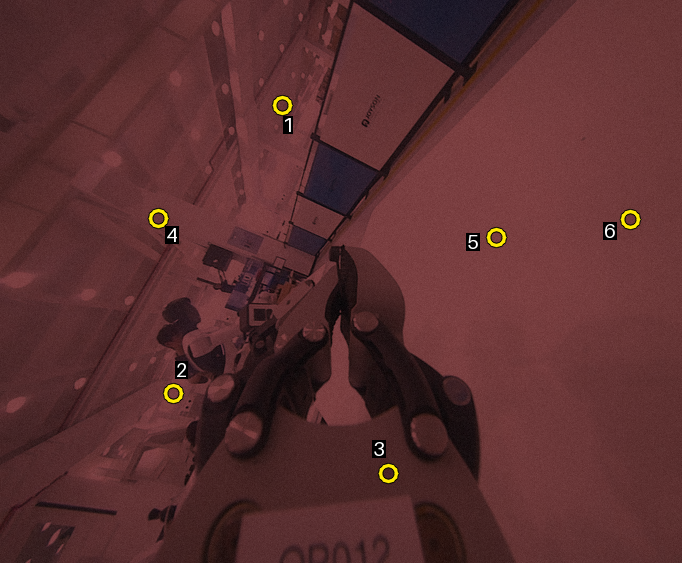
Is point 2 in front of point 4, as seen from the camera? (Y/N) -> N
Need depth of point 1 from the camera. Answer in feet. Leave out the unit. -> 17.1
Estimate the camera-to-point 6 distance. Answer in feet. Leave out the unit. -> 0.5
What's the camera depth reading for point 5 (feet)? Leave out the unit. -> 0.8
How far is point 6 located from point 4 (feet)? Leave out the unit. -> 15.4
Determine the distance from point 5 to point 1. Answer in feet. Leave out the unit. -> 20.7
